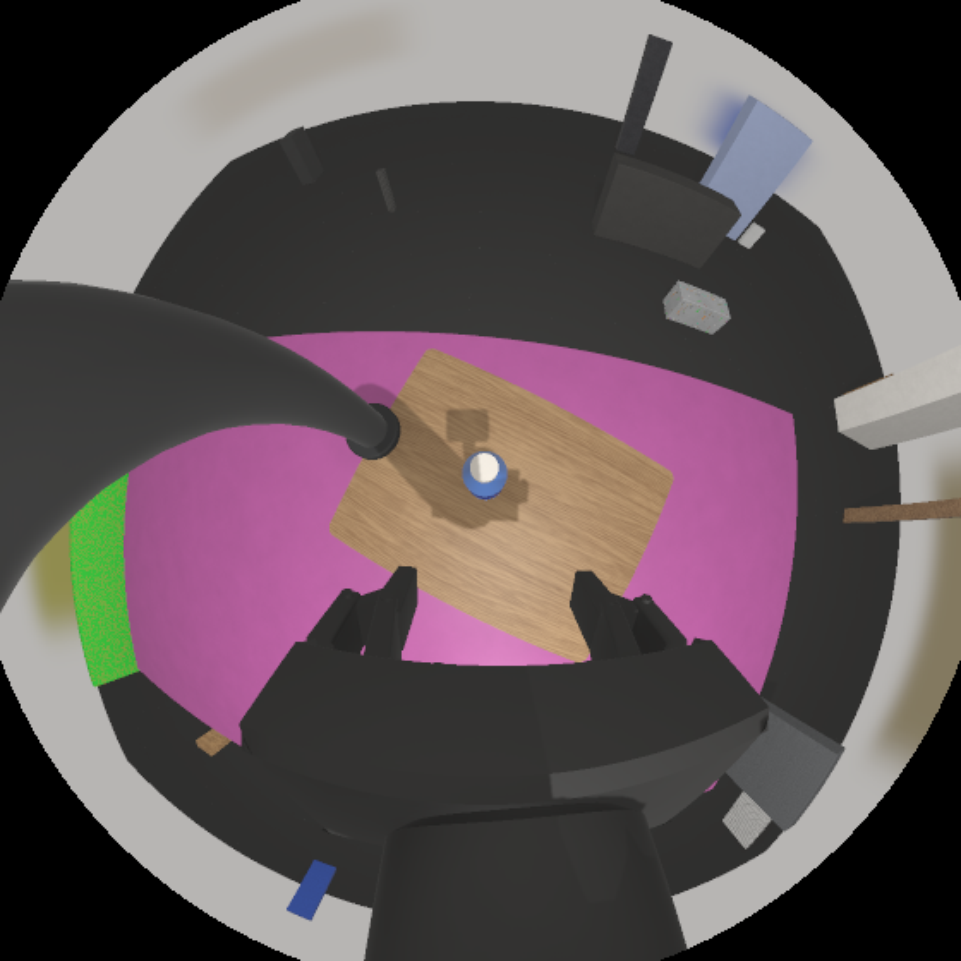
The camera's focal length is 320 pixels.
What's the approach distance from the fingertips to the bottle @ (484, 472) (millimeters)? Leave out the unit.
203

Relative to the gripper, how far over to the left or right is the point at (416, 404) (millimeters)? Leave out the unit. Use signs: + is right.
-110

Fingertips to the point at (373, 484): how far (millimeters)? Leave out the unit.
393

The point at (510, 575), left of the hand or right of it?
right

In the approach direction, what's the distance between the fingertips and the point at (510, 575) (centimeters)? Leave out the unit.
30.1

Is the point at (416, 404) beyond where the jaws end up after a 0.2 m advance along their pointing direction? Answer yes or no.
yes

